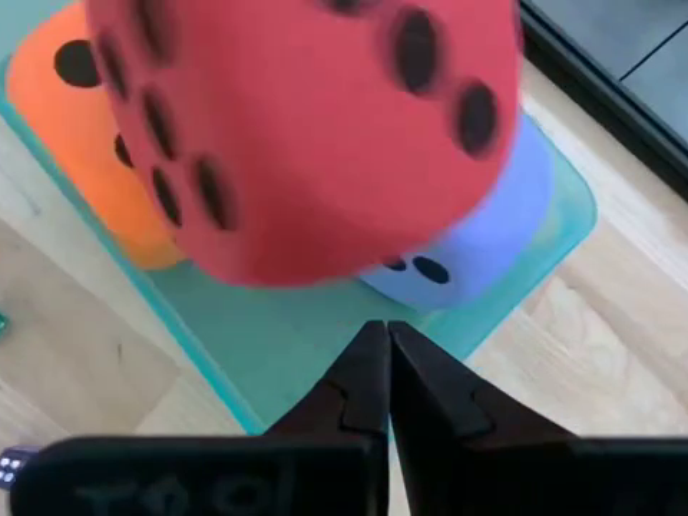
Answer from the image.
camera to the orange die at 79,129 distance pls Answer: 5.9 inches from the camera.
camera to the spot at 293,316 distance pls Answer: 9.3 inches from the camera.
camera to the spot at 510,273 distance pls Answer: 11.1 inches from the camera.
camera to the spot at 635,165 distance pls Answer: 13.5 inches from the camera.
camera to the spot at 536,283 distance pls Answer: 11.3 inches from the camera.
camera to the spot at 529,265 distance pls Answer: 11.3 inches from the camera.
